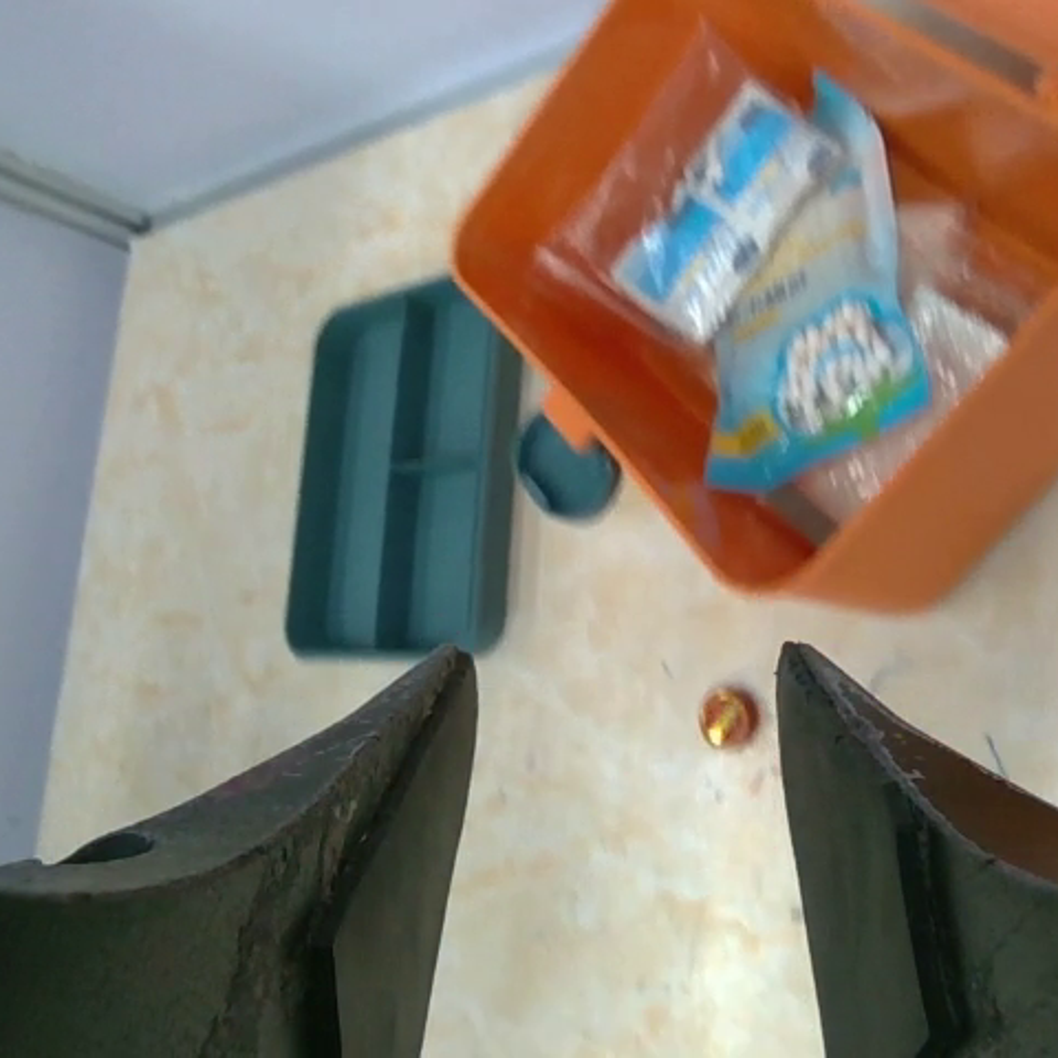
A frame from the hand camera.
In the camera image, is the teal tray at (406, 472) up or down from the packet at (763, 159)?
down
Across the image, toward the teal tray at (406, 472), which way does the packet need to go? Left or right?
left
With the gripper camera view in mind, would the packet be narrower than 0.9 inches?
no
